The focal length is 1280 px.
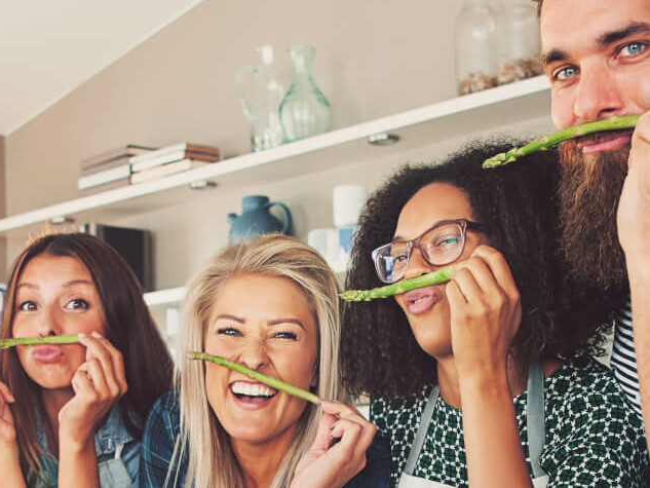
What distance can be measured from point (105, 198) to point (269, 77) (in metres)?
0.77

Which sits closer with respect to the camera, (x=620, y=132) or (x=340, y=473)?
(x=620, y=132)

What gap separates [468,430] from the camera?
1.54 m

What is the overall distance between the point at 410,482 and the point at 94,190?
9.32ft

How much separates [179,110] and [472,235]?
2858mm

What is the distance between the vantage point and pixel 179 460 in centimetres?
209

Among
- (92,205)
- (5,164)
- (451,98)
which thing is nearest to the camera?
(451,98)

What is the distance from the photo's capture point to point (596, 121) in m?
1.46

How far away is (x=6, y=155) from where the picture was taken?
16.9 feet

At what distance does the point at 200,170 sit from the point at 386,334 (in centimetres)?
210

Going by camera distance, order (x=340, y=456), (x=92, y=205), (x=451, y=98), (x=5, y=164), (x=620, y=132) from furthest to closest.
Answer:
(x=5, y=164), (x=92, y=205), (x=451, y=98), (x=340, y=456), (x=620, y=132)

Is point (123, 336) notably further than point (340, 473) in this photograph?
Yes

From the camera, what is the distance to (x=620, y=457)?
1.57 meters

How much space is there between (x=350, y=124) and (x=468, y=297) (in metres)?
2.46

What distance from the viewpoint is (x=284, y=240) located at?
6.99ft

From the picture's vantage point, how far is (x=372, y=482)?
1903mm

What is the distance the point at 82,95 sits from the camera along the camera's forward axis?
4817 mm

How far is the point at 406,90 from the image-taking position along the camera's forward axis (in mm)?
3732

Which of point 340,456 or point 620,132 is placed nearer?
point 620,132

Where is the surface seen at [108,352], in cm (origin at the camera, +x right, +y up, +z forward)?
(-36, -18, 212)

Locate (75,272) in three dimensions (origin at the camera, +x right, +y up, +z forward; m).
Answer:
(-0.44, -0.05, 2.23)

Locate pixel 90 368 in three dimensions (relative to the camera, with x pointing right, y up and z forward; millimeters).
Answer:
(-385, -204, 2084)

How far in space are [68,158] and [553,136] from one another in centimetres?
363
